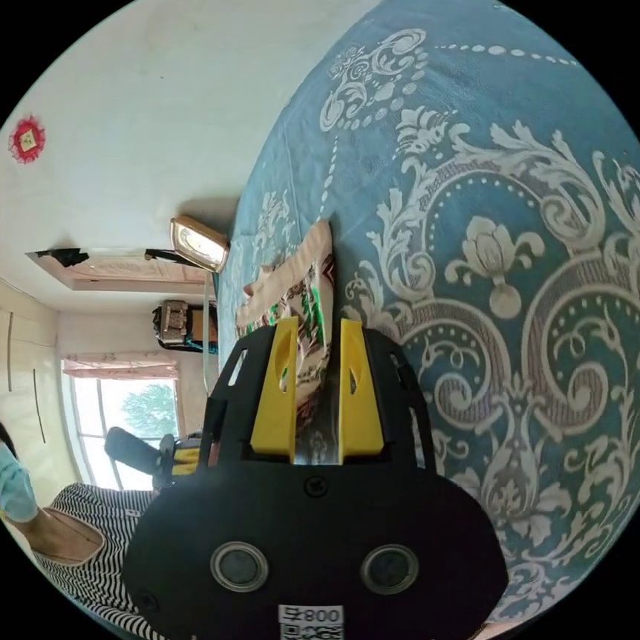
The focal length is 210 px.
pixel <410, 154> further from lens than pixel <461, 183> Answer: Yep
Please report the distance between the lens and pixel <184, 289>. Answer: About 94.3 in
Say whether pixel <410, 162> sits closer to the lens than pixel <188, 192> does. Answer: Yep
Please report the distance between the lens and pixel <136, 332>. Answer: About 111.3 in
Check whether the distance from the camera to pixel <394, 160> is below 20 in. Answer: Yep
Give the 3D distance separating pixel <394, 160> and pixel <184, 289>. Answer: About 114.9 in
